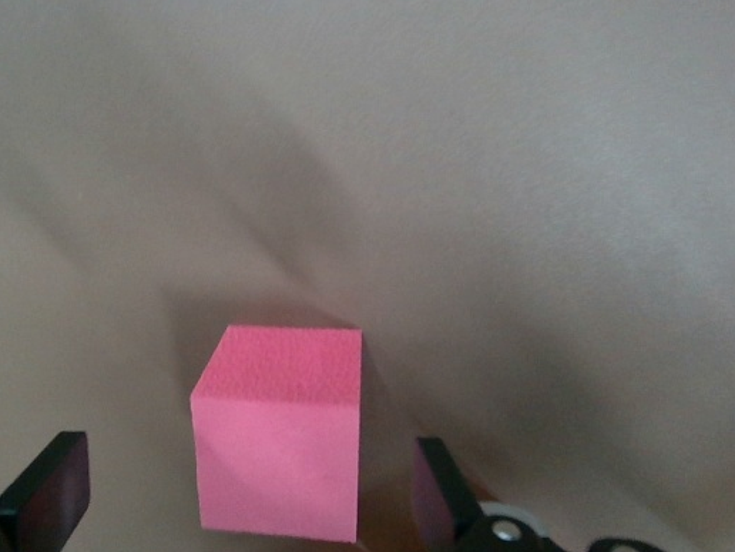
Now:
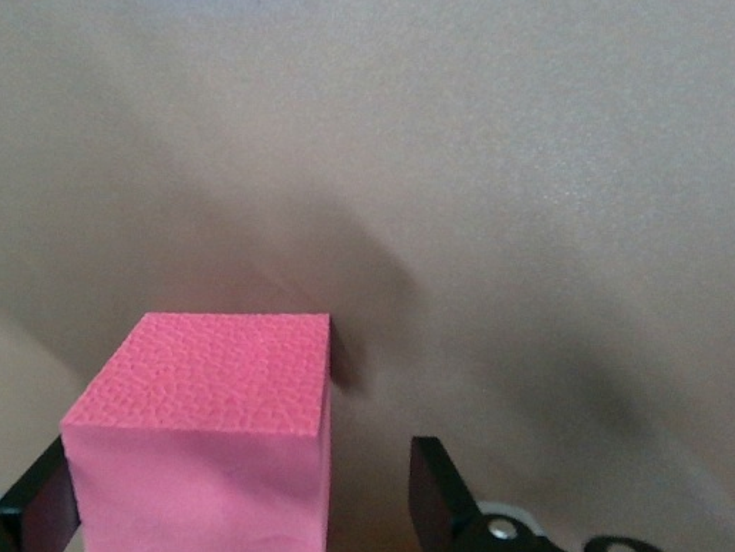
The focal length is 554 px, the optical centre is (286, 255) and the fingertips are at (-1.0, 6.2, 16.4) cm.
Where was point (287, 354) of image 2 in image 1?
[333, 356]
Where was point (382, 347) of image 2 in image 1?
[397, 354]
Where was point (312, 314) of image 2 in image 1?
[349, 329]
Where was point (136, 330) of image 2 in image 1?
[224, 337]
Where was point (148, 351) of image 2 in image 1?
[237, 352]
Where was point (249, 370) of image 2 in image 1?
[309, 366]
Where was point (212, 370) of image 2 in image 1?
[284, 366]
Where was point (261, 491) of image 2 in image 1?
[319, 445]
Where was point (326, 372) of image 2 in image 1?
[359, 371]
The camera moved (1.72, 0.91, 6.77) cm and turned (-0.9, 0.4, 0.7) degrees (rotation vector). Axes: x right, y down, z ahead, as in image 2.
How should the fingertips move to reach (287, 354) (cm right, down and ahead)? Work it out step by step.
Match in image 1: (333, 356)
Lens distortion: small
Without the rotation = (333, 356) rotated by (0.9, -0.4, -0.7) degrees = (330, 346)
Parallax in x = 330 - 287 = 43 px
Pixels from centre = 330 - 286 = 44 px
Depth = (focal length * move right - pixels from centre * move ahead) / parallax = (554 * 1.72 - 44 * 6.77) / 43 = (952.88 - 297.88) / 43 = 655 / 43 = 15.2 cm
Right of the camera = (x - centre x) * depth / focal length = (287 - 286) * 15.2 / 554 = 0.0 cm
Down from the camera = (y - centre y) * depth / focal length = (354 - 255) * 15.2 / 554 = 2.7 cm
From the fingertips = (right, down, depth) - fingertips = (0.0, 2.7, 15.2) - (-1.0, 6.2, 16.4) = (1.0, -3.5, -1.2) cm
Would the fingertips close on that exact spot? no
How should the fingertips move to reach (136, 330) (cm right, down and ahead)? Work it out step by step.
Match in image 1: (224, 337)
Lens distortion: small
Without the rotation = (224, 337) rotated by (0.9, -0.4, -0.7) degrees = (221, 329)
Parallax in x = 221 - 136 = 85 px
Pixels from centre = 221 - 286 = -65 px
Depth = (focal length * move right - pixels from centre * move ahead) / parallax = (554 * 1.72 - (-65) * 6.77) / 85 = (952.88 - (-440.05)) / 85 = 1392.93 / 85 = 16.4 cm
Right of the camera = (x - centre x) * depth / focal length = (136 - 286) * 16.4 / 554 = -4.4 cm
Down from the camera = (y - centre y) * depth / focal length = (330 - 255) * 16.4 / 554 = 2.2 cm
From the fingertips = (right, down, depth) - fingertips = (-4.4, 2.2, 16.4) - (-1.0, 6.2, 16.4) = (-3.4, -4.0, 0.0) cm
Would the fingertips close on that exact spot? no
